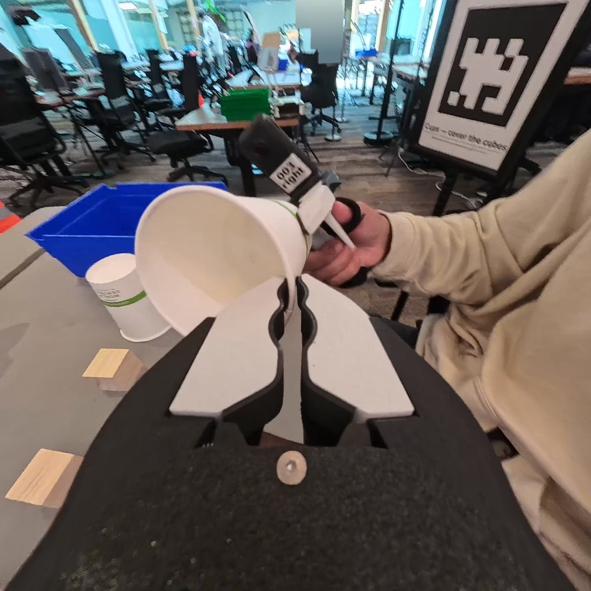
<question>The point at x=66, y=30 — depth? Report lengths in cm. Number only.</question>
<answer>331.1</answer>
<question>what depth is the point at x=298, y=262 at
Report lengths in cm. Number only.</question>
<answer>13.9</answer>
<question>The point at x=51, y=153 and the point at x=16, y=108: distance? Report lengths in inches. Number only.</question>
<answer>14.4</answer>
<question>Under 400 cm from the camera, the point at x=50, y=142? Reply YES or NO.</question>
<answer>YES</answer>
